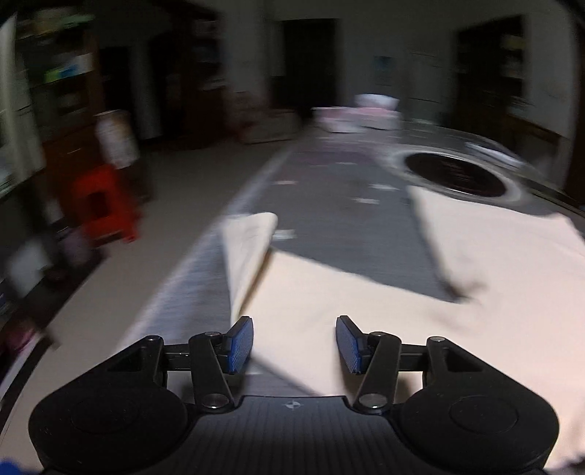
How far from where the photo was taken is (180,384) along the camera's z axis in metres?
0.139

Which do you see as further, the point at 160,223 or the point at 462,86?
the point at 462,86

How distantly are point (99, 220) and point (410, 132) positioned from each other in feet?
5.744

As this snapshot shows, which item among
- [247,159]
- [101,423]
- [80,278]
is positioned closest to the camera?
[101,423]

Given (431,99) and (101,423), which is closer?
(101,423)

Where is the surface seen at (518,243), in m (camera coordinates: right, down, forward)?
(0.262, -0.016, 0.237)

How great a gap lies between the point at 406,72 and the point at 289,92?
6.904ft

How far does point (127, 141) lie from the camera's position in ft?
5.345

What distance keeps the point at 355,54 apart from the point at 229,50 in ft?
6.953

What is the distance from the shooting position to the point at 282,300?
19.5 centimetres

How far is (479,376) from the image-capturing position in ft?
0.198

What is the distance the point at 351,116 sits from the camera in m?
0.658

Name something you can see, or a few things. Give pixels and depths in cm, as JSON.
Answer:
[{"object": "red stool", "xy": [105, 208], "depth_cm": 142.5}]

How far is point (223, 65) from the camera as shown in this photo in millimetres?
3299

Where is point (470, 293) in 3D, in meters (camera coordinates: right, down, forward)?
(0.141, 0.029, 0.183)

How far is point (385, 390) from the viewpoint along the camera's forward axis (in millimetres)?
65

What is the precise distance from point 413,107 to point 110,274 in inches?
180.32

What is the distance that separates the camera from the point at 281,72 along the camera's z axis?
12.980 ft
